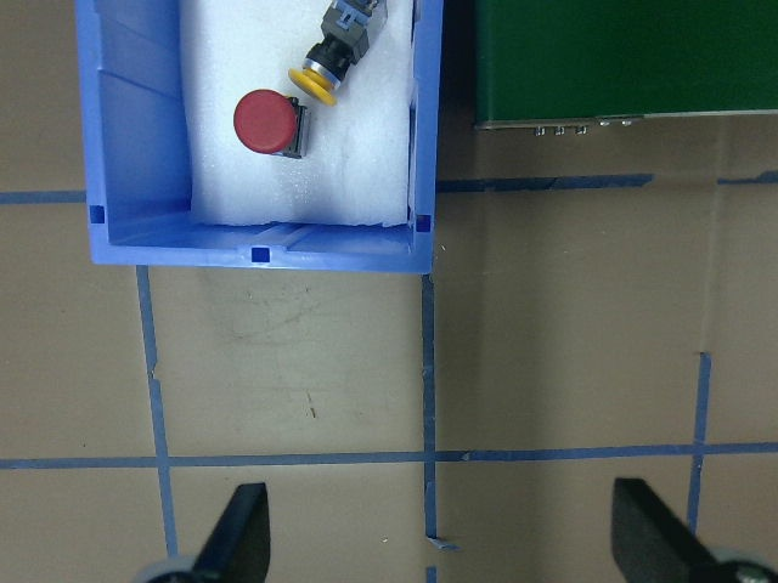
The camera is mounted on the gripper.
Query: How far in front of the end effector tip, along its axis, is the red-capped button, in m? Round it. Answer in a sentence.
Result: It's 0.20 metres.
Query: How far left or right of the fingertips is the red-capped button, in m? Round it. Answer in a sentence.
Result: My estimate is 0.09 metres to the left.
